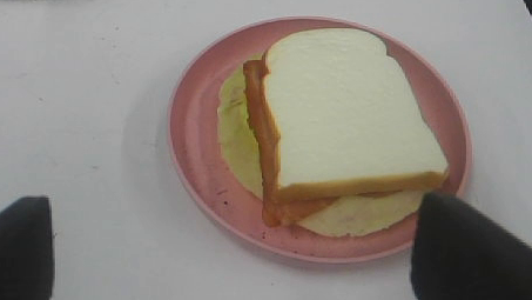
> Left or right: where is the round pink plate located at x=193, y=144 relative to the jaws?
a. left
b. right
a.
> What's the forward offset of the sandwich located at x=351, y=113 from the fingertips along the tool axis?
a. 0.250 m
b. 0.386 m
a.
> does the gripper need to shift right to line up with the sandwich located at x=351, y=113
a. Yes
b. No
a.
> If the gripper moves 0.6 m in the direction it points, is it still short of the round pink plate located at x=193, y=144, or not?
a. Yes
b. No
b.
